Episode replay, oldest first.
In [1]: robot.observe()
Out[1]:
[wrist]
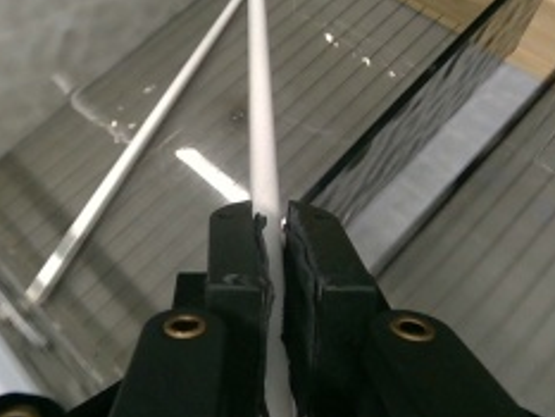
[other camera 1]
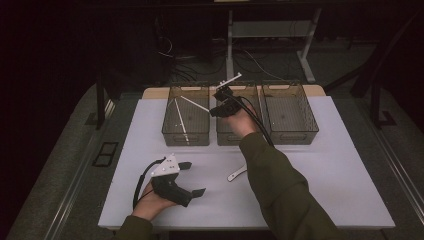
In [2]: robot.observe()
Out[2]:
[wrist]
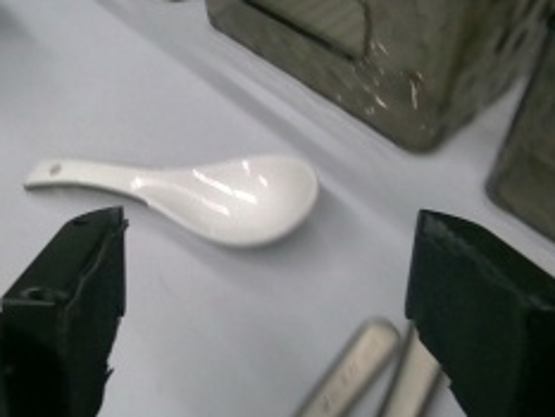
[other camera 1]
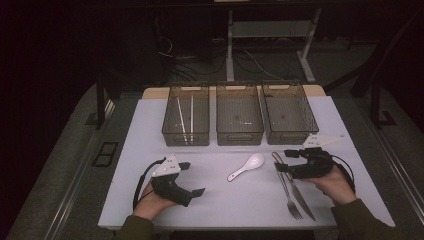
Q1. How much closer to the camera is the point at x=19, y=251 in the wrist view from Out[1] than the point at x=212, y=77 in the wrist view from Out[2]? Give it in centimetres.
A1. 4.1 centimetres

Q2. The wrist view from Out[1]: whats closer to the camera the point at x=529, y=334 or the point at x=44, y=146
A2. the point at x=529, y=334

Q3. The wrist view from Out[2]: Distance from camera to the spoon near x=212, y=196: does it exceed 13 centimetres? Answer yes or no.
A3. yes

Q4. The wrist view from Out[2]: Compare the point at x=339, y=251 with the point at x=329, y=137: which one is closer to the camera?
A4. the point at x=339, y=251

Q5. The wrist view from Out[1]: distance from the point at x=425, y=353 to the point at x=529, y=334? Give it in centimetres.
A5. 16.7 centimetres

